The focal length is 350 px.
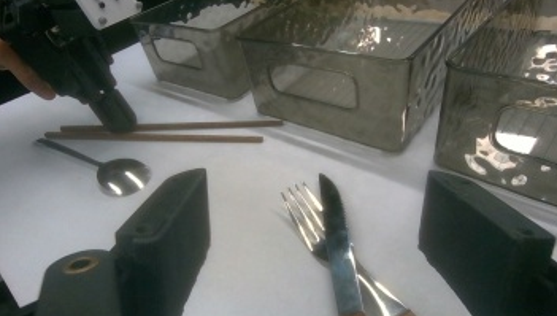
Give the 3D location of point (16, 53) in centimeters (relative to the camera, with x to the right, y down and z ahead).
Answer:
(-20.9, -8.3, 27.9)

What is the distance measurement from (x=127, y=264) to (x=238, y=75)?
310 millimetres

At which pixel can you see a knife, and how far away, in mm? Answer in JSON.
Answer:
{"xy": [338, 240], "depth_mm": 200}

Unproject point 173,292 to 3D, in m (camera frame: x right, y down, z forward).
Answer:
(-0.022, 0.028, 0.071)

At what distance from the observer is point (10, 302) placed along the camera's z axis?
224mm

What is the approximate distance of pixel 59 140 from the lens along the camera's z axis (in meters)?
0.37

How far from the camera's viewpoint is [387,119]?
0.798 feet

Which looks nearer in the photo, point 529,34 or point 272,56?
point 272,56

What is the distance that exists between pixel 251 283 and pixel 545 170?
0.18 m

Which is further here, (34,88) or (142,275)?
(34,88)

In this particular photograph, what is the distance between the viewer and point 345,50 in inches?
16.28

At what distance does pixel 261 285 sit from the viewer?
19.8cm

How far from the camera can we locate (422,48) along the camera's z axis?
0.22 m

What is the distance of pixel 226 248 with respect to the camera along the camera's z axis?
0.22 m

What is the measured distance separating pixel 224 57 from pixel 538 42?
1.057ft

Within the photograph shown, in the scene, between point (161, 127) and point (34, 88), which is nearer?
point (34, 88)

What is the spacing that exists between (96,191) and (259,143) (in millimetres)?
144

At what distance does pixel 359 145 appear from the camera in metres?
0.28
